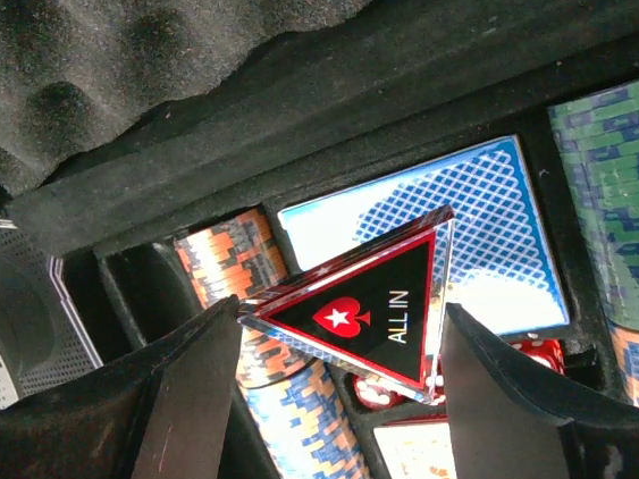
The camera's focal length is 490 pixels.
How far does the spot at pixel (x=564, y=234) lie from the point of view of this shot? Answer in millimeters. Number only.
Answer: 150
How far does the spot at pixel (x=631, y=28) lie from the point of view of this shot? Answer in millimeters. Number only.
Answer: 107
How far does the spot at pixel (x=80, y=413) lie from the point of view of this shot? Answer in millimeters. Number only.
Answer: 68
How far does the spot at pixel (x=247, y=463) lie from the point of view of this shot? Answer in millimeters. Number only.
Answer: 263
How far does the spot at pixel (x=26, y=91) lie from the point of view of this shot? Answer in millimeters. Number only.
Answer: 164
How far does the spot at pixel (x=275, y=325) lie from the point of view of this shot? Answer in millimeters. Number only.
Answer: 147
